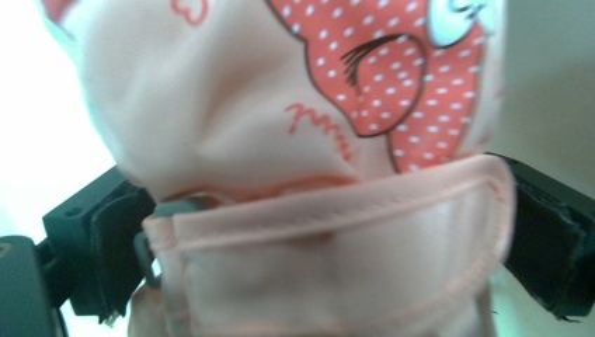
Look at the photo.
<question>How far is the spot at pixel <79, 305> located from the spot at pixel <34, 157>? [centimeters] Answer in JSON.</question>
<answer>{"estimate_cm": 10.7}</answer>
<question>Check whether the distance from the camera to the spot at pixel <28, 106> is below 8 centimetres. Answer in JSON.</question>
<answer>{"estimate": false}</answer>
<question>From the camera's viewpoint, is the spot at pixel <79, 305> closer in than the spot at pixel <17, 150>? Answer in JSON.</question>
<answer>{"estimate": true}</answer>
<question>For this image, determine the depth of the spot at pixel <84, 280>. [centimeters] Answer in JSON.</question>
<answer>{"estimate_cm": 6.1}</answer>
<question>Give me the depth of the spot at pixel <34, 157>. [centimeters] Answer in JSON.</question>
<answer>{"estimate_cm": 13.4}</answer>
